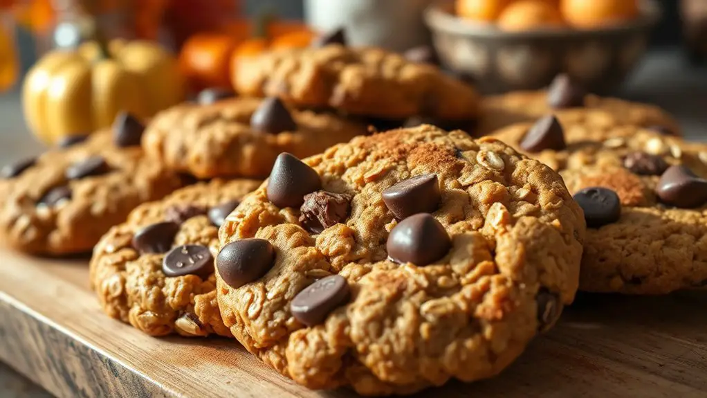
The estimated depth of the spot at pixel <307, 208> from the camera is 28.7 cm.
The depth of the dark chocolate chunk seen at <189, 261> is 30.4 cm.
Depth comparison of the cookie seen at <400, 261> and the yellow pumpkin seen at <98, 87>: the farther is the yellow pumpkin.
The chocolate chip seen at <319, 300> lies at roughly 26.5 cm from the camera.
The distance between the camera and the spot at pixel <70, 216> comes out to 35.2 cm.
